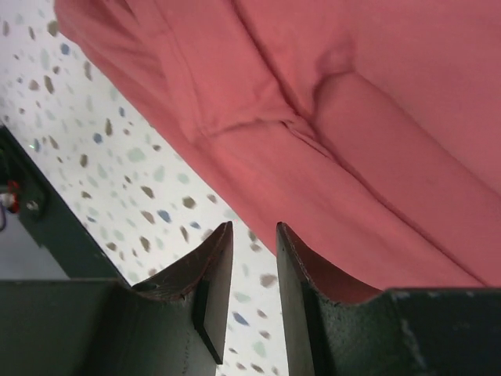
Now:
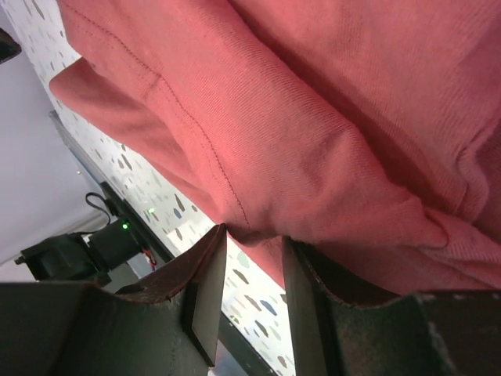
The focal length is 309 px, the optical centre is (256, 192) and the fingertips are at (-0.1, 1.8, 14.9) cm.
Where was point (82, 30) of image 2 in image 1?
out of view
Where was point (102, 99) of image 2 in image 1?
[106, 23]
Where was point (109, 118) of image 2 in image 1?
[106, 37]
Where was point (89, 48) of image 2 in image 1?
out of view
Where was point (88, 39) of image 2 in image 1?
out of view
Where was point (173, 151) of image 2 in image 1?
[155, 76]
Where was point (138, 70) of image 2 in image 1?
[158, 19]
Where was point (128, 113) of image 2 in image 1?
[125, 41]
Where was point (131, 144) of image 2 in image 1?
[117, 62]
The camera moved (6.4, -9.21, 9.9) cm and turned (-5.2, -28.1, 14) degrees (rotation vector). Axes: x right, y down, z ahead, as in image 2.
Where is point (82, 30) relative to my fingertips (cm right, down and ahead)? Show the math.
In image 1: out of view, so can't triangulate
Depth ≈ 14.5 cm
Right of the camera ≈ -8.3 cm
Down from the camera ≈ -7.7 cm
From the fingertips = (right, down, depth) - fingertips = (-8.3, -7.7, 14.5) - (-0.1, 1.8, 14.9) = (-8.2, -9.5, -0.4) cm
Between the fingers? no
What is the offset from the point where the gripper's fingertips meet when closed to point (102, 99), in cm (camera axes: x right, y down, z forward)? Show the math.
In image 1: (106, 23)
Lens distortion: small
With the camera's turn undone = (106, 23) rotated by (5.2, 28.1, -14) degrees = (228, 31)
Parallax in x = 228 - 102 = 126 px
Pixels from centre = 228 - 256 = -28 px
Depth = (focal length * move right - pixels from centre * move ahead) / parallax = (309 * 6.4 - (-28) * 9.9) / 126 = (1977.6 - (-277.2)) / 126 = 2254.8 / 126 = 17.9 cm
Right of the camera = (x - centre x) * depth / focal length = (102 - 256) * 17.9 / 309 = -8.9 cm
Down from the camera = (y - centre y) * depth / focal length = (99 - 192) * 17.9 / 309 = -5.4 cm
From the fingertips = (right, down, depth) - fingertips = (-8.9, -5.4, 17.9) - (-0.1, 1.8, 14.9) = (-8.8, -7.2, 3.0) cm
Between the fingers? no
